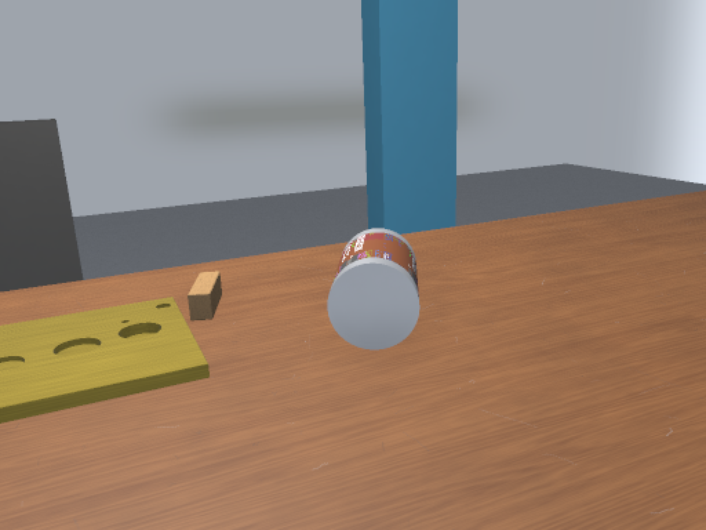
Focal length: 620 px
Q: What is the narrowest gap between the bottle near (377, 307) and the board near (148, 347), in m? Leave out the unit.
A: 0.09
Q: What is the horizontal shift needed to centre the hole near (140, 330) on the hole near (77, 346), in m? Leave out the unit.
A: 0.05
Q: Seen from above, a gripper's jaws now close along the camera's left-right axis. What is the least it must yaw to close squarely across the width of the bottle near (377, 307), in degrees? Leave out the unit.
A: 5
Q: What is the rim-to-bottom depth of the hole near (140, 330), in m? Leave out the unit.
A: 0.01
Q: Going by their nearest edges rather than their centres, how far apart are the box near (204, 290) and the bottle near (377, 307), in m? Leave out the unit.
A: 0.11
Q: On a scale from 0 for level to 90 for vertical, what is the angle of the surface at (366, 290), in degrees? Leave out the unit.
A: 90
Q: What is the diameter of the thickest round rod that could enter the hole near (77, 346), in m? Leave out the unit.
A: 0.03
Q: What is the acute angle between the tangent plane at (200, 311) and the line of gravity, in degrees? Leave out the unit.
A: 0
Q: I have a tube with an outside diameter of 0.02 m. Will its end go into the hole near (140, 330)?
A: yes
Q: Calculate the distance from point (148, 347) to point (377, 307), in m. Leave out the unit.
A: 0.17
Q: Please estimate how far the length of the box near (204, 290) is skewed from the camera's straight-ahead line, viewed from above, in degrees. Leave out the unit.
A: 4
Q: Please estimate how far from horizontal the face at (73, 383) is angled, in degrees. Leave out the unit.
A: 0
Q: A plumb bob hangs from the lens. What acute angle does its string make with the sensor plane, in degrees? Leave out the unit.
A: 17
